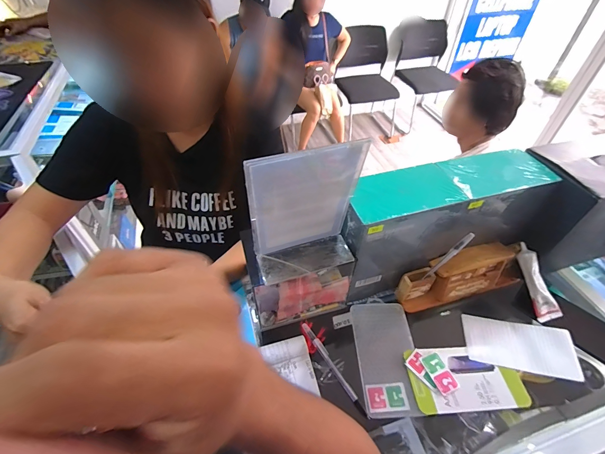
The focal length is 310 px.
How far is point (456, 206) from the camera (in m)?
0.45
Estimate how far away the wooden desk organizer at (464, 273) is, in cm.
52.0
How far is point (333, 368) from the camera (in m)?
0.45
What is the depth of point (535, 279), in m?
0.51
